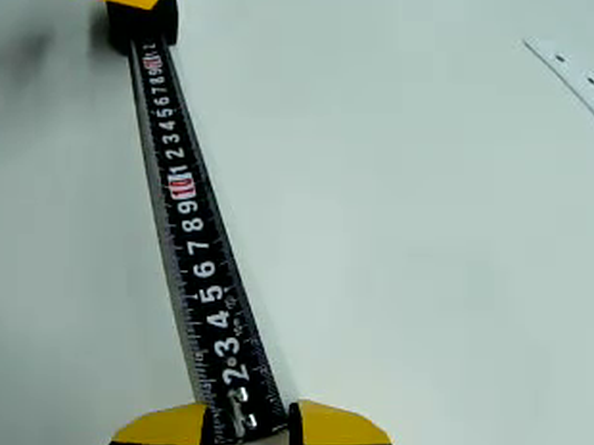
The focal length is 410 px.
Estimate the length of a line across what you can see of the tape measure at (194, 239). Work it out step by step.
True size ≈ 2.6 cm
Endpoints: (161, 251), (225, 230)
Size in pixels = √((225 - 161)² + (251 - 230)²) = 67 px
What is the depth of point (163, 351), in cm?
13.8
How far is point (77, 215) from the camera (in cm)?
17.2
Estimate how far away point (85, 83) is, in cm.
22.9
